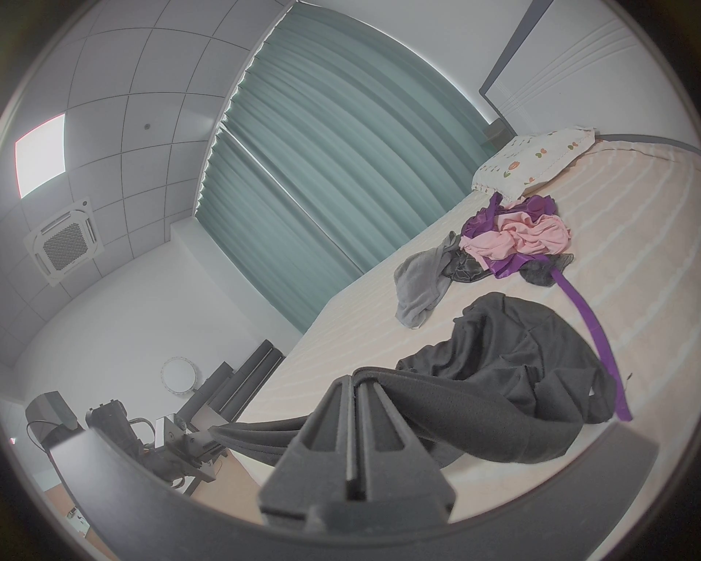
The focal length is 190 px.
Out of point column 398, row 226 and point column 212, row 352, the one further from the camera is point column 212, row 352.
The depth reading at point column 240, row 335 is 8.5 ft.
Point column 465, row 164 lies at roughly 3.8 ft from the camera.
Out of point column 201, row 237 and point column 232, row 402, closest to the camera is point column 232, row 402.
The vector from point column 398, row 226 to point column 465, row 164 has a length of 2.5 ft.
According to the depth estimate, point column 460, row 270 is 1.5 ft from the camera.
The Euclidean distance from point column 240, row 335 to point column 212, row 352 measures 1.6 ft.
